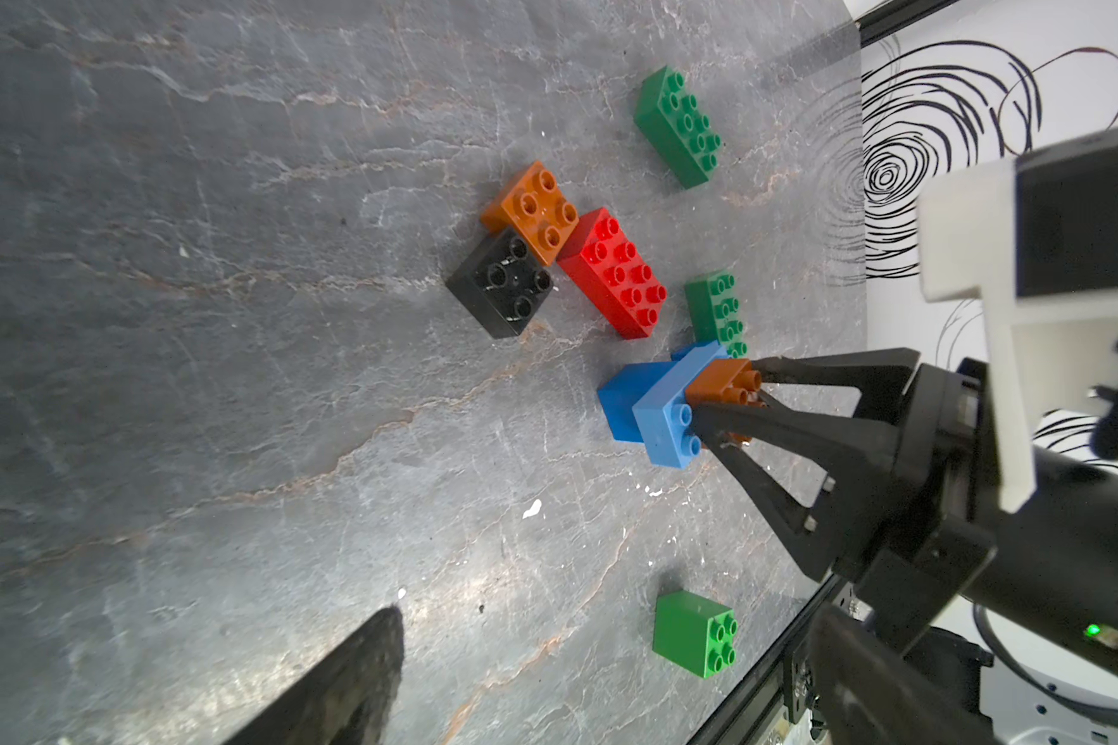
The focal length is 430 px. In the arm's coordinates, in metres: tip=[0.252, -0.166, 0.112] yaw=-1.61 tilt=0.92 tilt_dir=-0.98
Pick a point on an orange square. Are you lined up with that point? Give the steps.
Orange square: at (529, 207)
Spot straight below the gripper: (411, 526)
Error right in the picture ≈ 0.041 m
Error up in the picture ≈ 0.124 m
Picture right, in the arm's axes = (cos(yaw), sin(yaw)) = (cos(-1.61), sin(-1.61)) = (-0.039, -0.999)
Picture up, in the arm's axes = (-sin(yaw), cos(yaw)) = (0.999, -0.039)
Move = error right × picture right + error up × picture up = 0.041 × (-0.039, -0.999) + 0.124 × (0.999, -0.039) = (0.122, -0.046) m
Target = tip + move = (0.252, -0.166) + (0.122, -0.046) = (0.374, -0.212) m
Length of the move = √(0.122² + (-0.046)²) = 0.130 m
Lined up (within 0.02 m)? 0.130 ≥ 0.02, so no
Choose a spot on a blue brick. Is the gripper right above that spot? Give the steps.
Blue brick: at (660, 409)
Spot straight below the gripper: (411, 526)
Error right in the picture ≈ 0.090 m
Error up in the picture ≈ 0.041 m
Picture right, in the arm's axes = (cos(yaw), sin(yaw)) = (cos(-1.61), sin(-1.61)) = (-0.039, -0.999)
Picture up, in the arm's axes = (-sin(yaw), cos(yaw)) = (0.999, -0.039)
Move = error right × picture right + error up × picture up = 0.090 × (-0.039, -0.999) + 0.041 × (0.999, -0.039) = (0.037, -0.092) m
Target = tip + move = (0.252, -0.166) + (0.037, -0.092) = (0.289, -0.258) m
Length of the move = √(0.037² + (-0.092)²) = 0.099 m
Lined up (within 0.02 m)? 0.099 ≥ 0.02, so no
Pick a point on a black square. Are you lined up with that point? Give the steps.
Black square: at (500, 283)
Spot straight below the gripper: (411, 526)
Error right in the picture ≈ 0.026 m
Error up in the picture ≈ 0.090 m
Picture right, in the arm's axes = (cos(yaw), sin(yaw)) = (cos(-1.61), sin(-1.61)) = (-0.039, -0.999)
Picture up, in the arm's axes = (-sin(yaw), cos(yaw)) = (0.999, -0.039)
Move = error right × picture right + error up × picture up = 0.026 × (-0.039, -0.999) + 0.090 × (0.999, -0.039) = (0.089, -0.029) m
Target = tip + move = (0.252, -0.166) + (0.089, -0.029) = (0.341, -0.195) m
Length of the move = √(0.089² + (-0.029)²) = 0.094 m
Lined up (within 0.02 m)? 0.094 ≥ 0.02, so no
